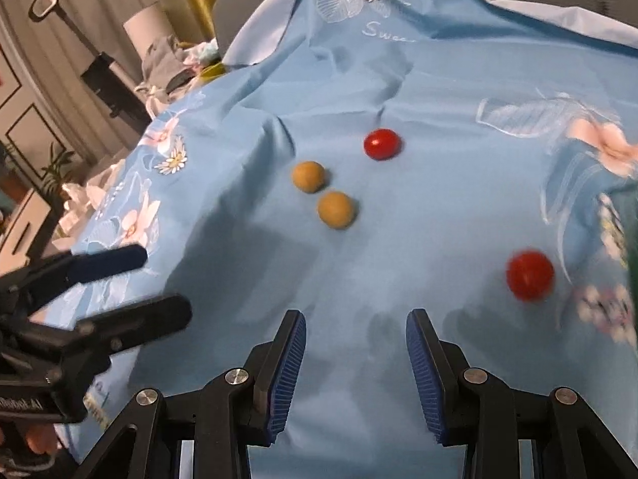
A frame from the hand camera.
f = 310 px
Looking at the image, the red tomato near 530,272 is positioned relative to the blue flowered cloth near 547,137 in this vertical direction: down.
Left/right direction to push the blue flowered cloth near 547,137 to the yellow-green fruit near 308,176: left.
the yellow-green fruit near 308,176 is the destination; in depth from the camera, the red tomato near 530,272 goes farther
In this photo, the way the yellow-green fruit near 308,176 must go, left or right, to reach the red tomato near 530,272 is right.
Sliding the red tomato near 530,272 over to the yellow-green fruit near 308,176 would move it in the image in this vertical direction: up.
